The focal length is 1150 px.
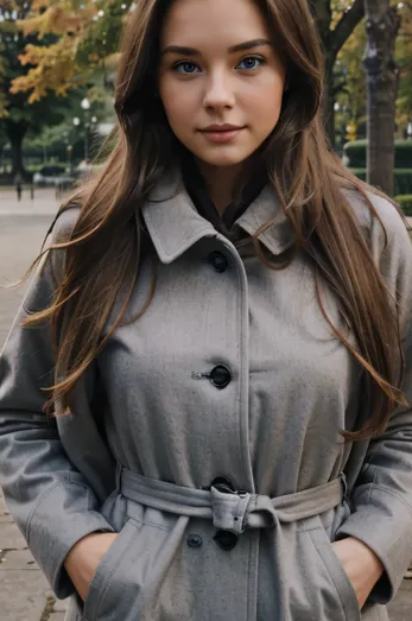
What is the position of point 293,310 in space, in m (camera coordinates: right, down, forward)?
(0.15, 0.00, 1.95)

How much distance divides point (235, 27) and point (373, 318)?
547 millimetres

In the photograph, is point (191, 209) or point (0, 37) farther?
point (0, 37)

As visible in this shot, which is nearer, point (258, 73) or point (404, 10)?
point (258, 73)

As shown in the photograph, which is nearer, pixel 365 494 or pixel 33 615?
pixel 365 494

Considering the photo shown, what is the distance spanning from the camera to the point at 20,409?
2136 mm

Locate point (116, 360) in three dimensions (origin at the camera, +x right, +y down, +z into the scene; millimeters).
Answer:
(-150, 84, 1944)

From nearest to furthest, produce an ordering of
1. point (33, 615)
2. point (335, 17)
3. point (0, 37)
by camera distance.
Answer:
point (33, 615)
point (335, 17)
point (0, 37)

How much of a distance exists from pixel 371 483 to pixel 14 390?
67 cm

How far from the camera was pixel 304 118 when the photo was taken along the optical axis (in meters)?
2.08

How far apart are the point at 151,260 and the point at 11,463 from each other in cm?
45

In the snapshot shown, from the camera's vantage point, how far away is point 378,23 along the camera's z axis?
10609 millimetres

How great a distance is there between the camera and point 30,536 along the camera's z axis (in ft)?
6.72

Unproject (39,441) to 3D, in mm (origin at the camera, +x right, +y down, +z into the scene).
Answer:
(-305, 239, 2118)

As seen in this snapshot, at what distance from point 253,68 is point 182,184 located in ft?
0.83

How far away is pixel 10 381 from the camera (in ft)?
6.94

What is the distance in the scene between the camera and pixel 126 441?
77.7 inches

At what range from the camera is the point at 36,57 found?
25.4 metres

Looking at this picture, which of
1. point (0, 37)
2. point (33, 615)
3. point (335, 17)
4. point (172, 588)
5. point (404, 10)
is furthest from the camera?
point (0, 37)

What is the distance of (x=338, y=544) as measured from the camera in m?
1.95

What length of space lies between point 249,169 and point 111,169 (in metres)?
0.26

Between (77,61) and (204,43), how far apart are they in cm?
1688

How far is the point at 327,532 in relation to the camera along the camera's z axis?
1.97 meters
